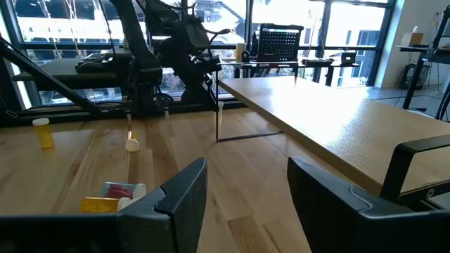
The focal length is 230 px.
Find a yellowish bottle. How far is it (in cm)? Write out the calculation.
Pixel: (41, 123)
Edges: (40, 119), (46, 148)
Span in the image = √((46 − 40)² + (148 − 119)²) = 30 px
True span ≈ 6.4 cm
Depth = focal length × true span / span in the image = 230 × 6.4 / 30 = 49.1 cm
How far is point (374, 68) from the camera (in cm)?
447.7
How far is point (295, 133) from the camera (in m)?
0.24
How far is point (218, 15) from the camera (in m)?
3.22
